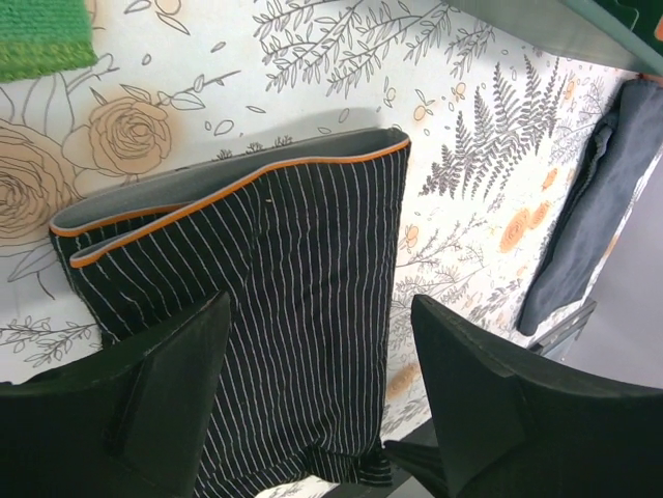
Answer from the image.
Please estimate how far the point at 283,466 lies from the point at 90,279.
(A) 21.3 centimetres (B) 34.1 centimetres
A
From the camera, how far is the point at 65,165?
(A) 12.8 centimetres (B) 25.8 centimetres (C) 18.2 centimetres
A
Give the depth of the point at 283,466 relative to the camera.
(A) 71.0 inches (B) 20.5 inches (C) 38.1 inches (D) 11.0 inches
D
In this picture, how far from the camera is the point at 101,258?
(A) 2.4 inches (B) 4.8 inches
B
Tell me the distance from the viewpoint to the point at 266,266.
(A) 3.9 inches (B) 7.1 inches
B
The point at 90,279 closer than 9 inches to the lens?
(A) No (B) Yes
B
